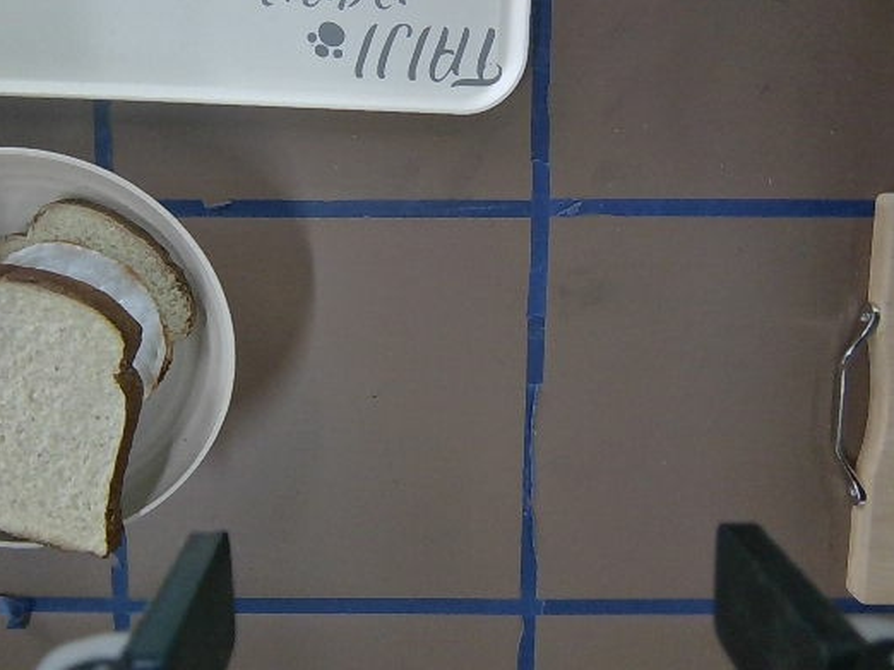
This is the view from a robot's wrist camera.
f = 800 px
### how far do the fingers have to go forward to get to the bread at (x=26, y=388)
Around 0.202 metres to go.

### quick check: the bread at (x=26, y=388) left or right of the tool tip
Going by the photo, left.

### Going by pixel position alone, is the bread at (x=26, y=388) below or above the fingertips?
The bread at (x=26, y=388) appears above the fingertips in the image.

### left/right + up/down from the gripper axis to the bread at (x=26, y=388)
It's 0.188 metres to the left and 0.024 metres down in the gripper's frame.

